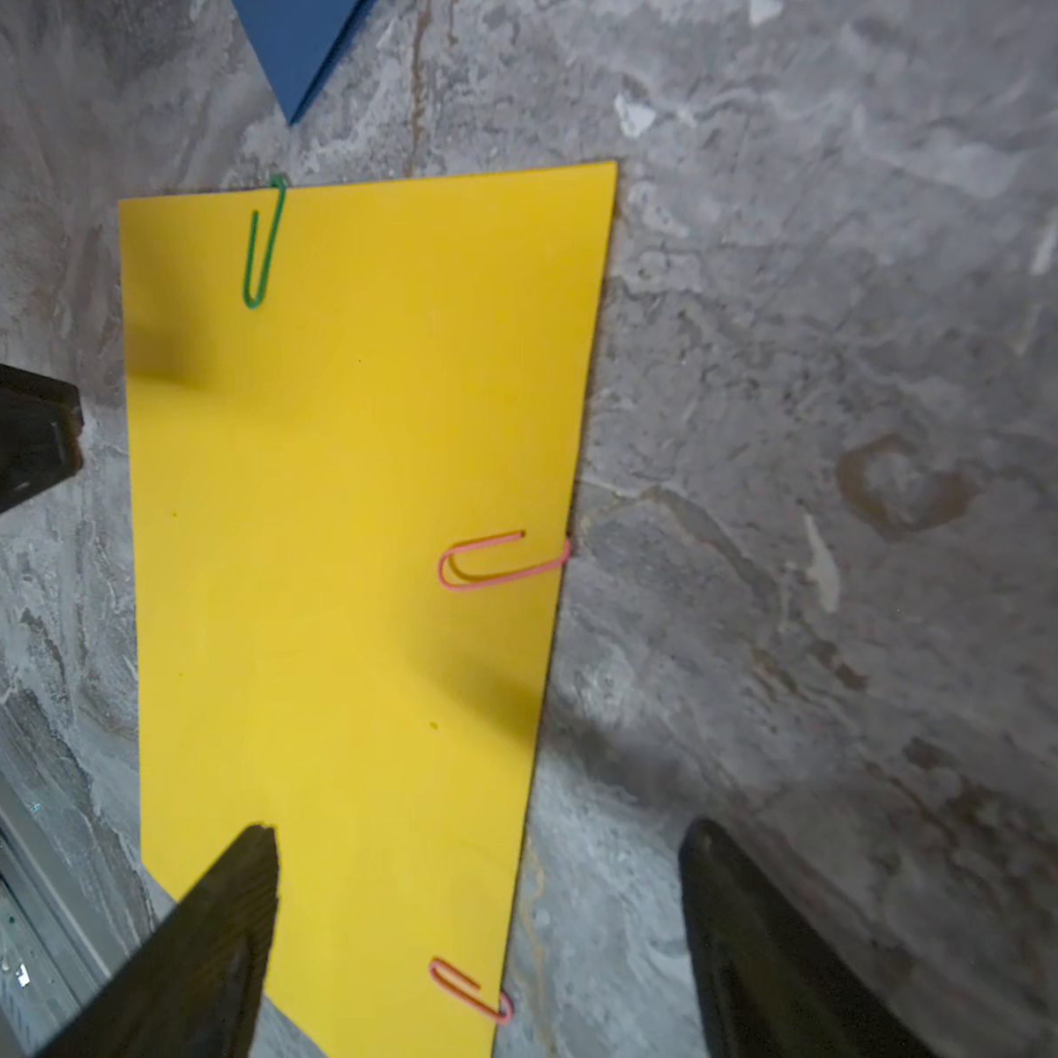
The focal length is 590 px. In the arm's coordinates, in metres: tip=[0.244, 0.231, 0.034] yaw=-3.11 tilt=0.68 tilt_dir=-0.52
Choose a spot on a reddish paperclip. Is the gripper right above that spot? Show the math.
Reddish paperclip: at (461, 982)
Spot straight below the gripper: (561, 784)
Offset right in the image ≈ -0.025 m
Offset up in the image ≈ -0.054 m
Image right, in the arm's axes = (cos(yaw), sin(yaw)) = (cos(-3.11), sin(-3.11)) = (-1.000, -0.032)
Image up, in the arm's axes = (-sin(yaw), cos(yaw)) = (0.032, -1.000)
Move = offset right * image right + offset up * image up = -0.025 * (-1.000, -0.032) + (-0.054) * (0.032, -1.000) = (0.023, 0.055) m
Target = tip + move = (0.244, 0.231) + (0.023, 0.055) = (0.267, 0.286) m
Length of the move = sqrt(0.023^2 + 0.055^2) = 0.060 m
Lined up (within 0.02 m)? 0.060 >= 0.02, so no
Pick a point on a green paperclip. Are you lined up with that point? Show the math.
Green paperclip: at (279, 182)
Spot straight below the gripper: (561, 784)
Offset right in the image ≈ -0.074 m
Offset up in the image ≈ 0.117 m
Image right, in the arm's axes = (cos(yaw), sin(yaw)) = (cos(-3.11), sin(-3.11)) = (-1.000, -0.032)
Image up, in the arm's axes = (-sin(yaw), cos(yaw)) = (0.032, -1.000)
Move = offset right * image right + offset up * image up = -0.074 * (-1.000, -0.032) + 0.117 * (0.032, -1.000) = (0.078, -0.115) m
Target = tip + move = (0.244, 0.231) + (0.078, -0.115) = (0.322, 0.116) m
Length of the move = sqrt(0.078^2 + (-0.115)^2) = 0.139 m
Lined up (within 0.02 m)? 0.139 >= 0.02, so no
